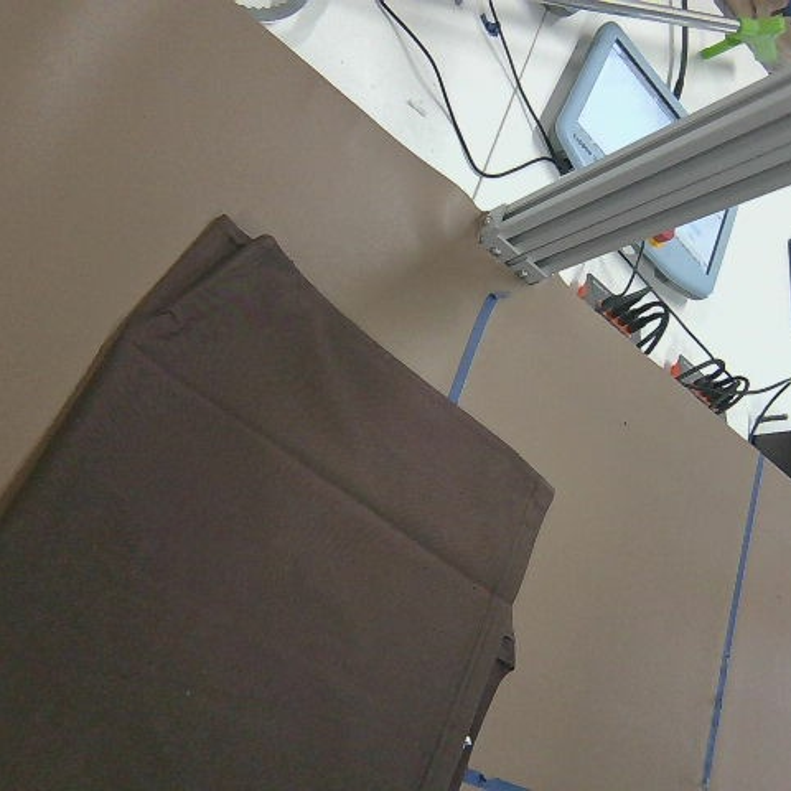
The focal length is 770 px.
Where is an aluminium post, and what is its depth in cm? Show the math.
Position in the image: (744, 132)
Edge pixels: (719, 100), (755, 197)
Size in pixels = √((755 - 719)² + (197 - 100)²) = 103 px
Real size ≈ 6.4 cm
Depth = focal length · real size / size in pixels = 770 · 6.4 / 103 = 47.8 cm
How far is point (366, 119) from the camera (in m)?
0.572
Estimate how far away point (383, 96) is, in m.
0.720
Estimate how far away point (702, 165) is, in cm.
48.0
